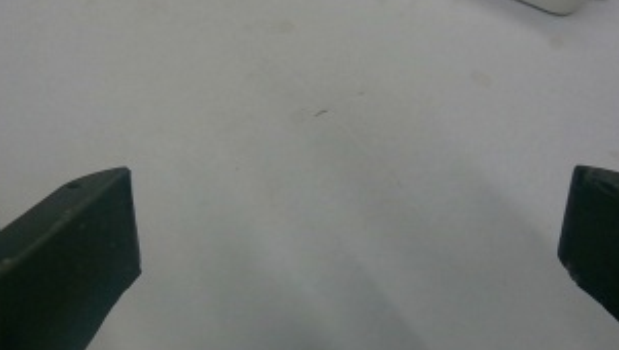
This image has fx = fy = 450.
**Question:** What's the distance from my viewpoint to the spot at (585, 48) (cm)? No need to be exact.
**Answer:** around 19 centimeters

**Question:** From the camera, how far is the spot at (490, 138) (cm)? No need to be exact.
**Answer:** around 17 centimeters

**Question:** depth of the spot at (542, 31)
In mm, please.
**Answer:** around 198 millimeters

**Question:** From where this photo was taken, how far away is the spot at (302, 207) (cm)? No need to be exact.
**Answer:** around 16 centimeters

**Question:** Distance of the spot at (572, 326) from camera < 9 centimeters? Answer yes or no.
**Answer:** no

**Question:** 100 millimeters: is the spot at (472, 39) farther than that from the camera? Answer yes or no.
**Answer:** yes

